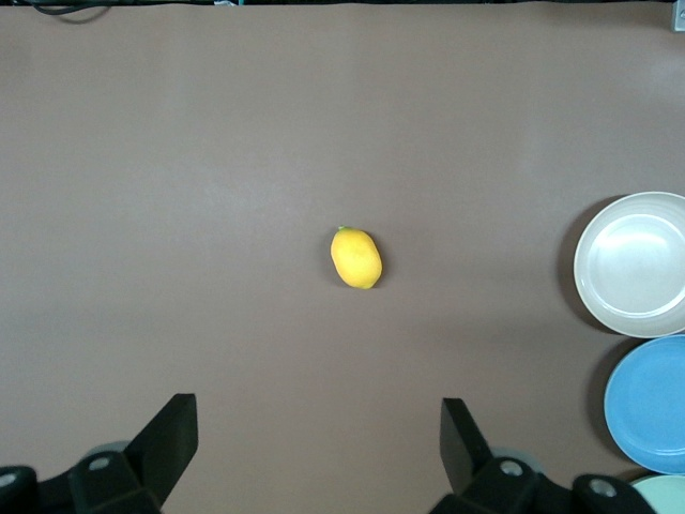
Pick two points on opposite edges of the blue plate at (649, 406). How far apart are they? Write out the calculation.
Actual span: about 17.5 cm
Edge pixels: (644, 343), (644, 466)
Span in pixels = 466 - 343 = 123 px
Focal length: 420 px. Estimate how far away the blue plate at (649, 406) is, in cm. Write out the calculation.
Distance = focal length * actual span / span in pixels = 420 * 17.5 / 123 = 59.8 cm
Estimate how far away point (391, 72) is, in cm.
58.6
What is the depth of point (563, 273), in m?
0.59
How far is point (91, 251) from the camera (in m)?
0.64
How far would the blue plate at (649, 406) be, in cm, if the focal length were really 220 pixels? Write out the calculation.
Distance = focal length * actual span / span in pixels = 220 * 17.5 / 123 = 31.3 cm
